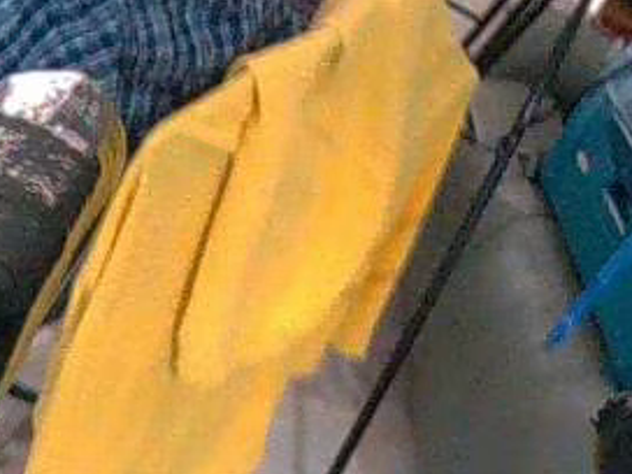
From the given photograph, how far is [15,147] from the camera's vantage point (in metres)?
0.077

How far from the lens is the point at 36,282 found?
71 millimetres

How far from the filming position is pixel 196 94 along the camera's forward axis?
51.7 centimetres

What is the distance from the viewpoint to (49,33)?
0.452 m

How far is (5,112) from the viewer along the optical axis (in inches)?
3.29

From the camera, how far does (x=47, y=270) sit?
0.240 ft

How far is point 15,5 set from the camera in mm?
444

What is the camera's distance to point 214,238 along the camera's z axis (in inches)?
17.37
